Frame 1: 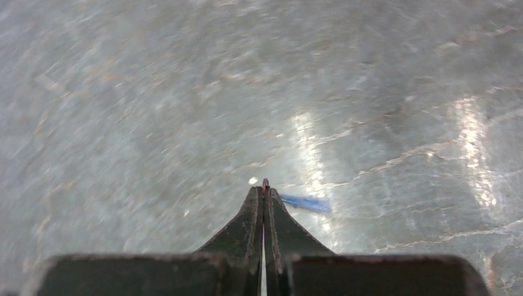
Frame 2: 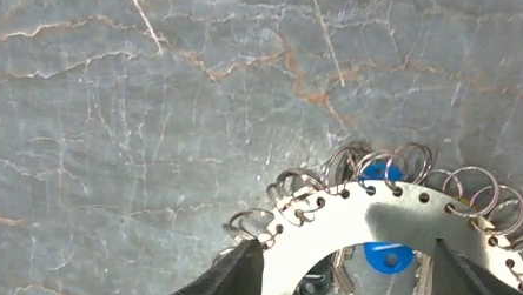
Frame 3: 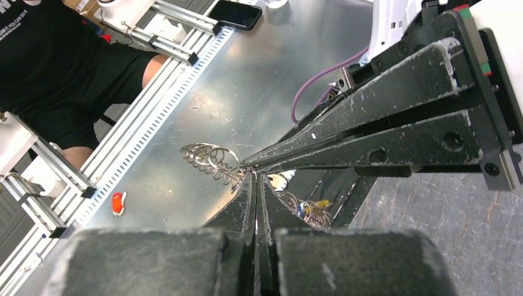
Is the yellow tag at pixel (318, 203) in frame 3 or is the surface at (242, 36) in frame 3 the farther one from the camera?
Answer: The surface at (242, 36) in frame 3.
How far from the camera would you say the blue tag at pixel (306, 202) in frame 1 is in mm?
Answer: About 294 mm.
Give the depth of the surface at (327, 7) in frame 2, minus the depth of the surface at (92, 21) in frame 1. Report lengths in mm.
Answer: -142 mm.
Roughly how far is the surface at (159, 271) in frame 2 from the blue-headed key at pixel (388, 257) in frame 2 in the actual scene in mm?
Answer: About 112 mm.
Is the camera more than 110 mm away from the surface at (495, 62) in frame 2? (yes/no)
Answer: Yes.
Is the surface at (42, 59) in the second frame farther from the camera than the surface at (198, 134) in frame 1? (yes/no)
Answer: No.
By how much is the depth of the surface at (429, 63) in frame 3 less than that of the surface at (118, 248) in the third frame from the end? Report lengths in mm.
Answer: 326 mm.
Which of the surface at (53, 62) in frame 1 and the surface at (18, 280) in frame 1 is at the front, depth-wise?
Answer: The surface at (53, 62) in frame 1.
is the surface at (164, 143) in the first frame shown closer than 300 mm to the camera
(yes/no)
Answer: No.
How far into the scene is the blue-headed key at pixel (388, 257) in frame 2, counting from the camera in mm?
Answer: About 215 mm.
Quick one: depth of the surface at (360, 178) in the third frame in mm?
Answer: About 521 mm.
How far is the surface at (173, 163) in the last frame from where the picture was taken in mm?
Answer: About 627 mm.
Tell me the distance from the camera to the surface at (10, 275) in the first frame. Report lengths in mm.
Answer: About 590 mm.
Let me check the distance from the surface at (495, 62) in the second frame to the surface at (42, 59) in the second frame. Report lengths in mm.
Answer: About 218 mm.
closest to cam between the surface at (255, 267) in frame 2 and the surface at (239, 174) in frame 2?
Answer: The surface at (255, 267) in frame 2.
